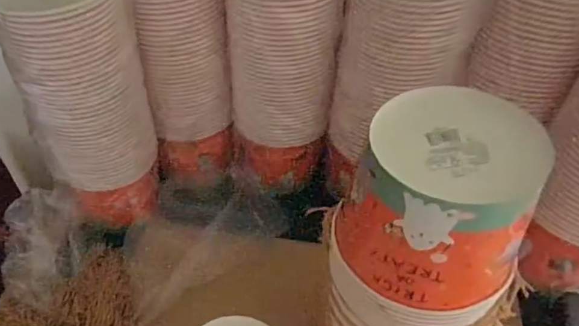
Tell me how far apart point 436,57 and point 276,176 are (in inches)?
12.26

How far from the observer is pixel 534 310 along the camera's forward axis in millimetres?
707

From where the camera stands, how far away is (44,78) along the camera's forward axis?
0.583 m

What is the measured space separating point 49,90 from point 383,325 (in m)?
0.489

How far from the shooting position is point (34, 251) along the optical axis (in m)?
0.704

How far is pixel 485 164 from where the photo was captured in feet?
1.304

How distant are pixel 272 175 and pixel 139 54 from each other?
297 millimetres

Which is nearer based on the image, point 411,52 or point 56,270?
point 411,52

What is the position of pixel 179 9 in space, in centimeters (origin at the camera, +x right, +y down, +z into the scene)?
(-15.2, -20.7, 65.8)

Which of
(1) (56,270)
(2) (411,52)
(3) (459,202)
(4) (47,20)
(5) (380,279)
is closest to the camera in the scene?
(3) (459,202)

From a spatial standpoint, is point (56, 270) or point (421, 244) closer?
point (421, 244)

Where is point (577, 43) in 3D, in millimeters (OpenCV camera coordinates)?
(316, -131, 617)

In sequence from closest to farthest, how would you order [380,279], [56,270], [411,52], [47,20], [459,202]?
[459,202], [380,279], [47,20], [411,52], [56,270]

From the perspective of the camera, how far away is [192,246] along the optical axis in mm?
780

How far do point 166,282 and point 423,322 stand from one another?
42.7 centimetres

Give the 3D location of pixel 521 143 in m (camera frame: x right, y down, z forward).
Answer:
(0.171, -0.013, 0.401)

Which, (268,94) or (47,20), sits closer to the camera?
(47,20)

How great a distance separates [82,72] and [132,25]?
0.298 feet

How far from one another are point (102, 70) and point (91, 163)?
0.493ft

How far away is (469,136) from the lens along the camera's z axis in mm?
414

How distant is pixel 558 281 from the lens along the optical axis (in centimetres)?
70.4

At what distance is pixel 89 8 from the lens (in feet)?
1.881

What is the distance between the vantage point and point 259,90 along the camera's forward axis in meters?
0.713
